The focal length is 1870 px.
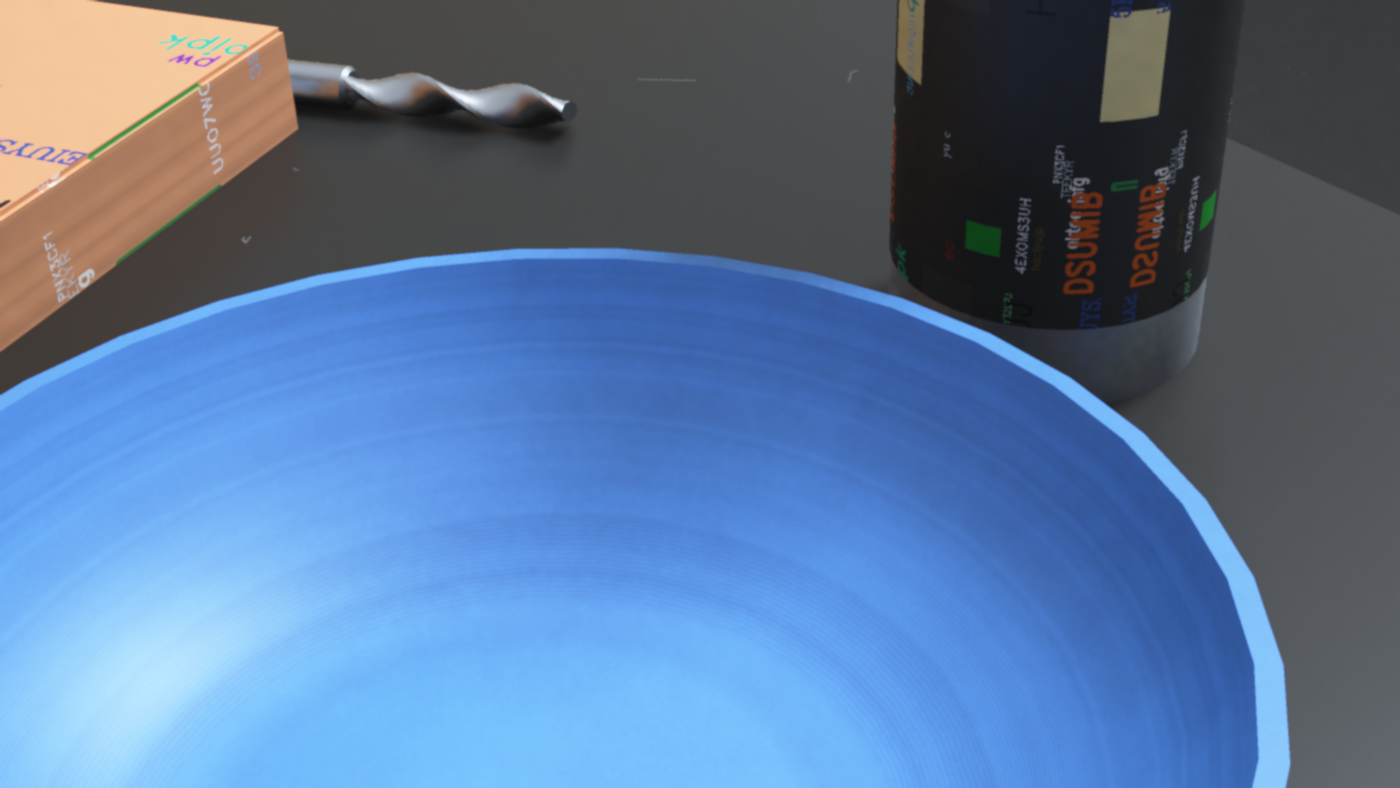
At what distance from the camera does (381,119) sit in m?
0.412

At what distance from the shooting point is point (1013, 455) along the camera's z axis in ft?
0.812

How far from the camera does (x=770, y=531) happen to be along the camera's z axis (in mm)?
264

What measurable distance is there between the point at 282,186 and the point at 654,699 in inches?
7.11

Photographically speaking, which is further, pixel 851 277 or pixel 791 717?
pixel 851 277

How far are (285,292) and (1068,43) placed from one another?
0.120 meters

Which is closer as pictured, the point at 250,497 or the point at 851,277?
the point at 250,497

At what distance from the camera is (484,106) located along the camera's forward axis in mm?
403

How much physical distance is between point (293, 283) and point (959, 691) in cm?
11.2

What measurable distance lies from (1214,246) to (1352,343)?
0.128ft

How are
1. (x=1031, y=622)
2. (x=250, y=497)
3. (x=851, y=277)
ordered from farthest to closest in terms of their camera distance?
(x=851, y=277) → (x=250, y=497) → (x=1031, y=622)

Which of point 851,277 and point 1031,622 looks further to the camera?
point 851,277

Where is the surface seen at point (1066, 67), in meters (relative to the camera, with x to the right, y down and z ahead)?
(0.054, -0.048, 0.277)

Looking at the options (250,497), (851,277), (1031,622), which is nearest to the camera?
(1031,622)

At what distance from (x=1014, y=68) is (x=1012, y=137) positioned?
11mm

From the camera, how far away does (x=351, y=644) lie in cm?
25.7

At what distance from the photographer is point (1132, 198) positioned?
0.950ft

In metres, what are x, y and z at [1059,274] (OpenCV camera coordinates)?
(0.057, -0.019, 0.296)

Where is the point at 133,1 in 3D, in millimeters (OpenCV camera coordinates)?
(-144, -100, 476)

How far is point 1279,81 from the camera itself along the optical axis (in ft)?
8.313

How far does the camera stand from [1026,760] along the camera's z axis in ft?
0.731

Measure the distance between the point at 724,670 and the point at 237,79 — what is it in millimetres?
195

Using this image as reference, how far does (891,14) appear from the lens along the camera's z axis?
455mm
